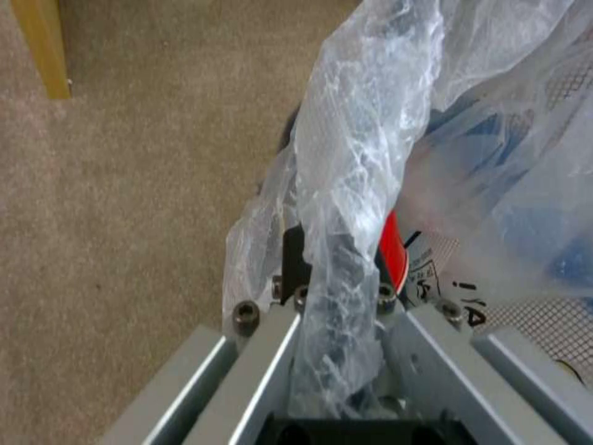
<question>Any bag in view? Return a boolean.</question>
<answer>True</answer>
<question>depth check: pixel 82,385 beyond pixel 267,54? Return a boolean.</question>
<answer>False</answer>
